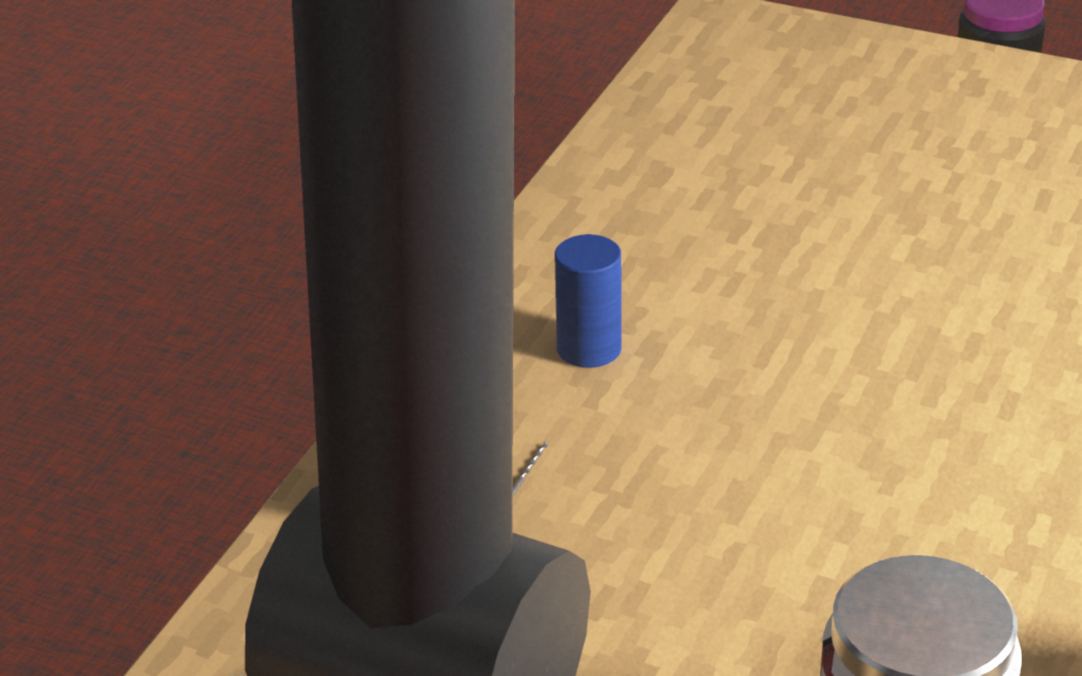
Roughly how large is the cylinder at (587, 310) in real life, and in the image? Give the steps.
Physical size: about 7.4 cm
Edges: (587, 234), (587, 367)
Size in the image = 367 - 234 = 133 px
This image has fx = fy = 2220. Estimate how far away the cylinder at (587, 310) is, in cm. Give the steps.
Distance = focal length * physical size / size in the image = 2220 * 7.4 / 133 = 123.5 cm
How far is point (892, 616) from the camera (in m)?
0.935
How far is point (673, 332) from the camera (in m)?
1.265
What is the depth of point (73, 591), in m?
2.450
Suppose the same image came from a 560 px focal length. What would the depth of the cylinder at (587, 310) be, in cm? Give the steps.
Distance = focal length * physical size / size in the image = 560 * 7.4 / 133 = 31.2 cm
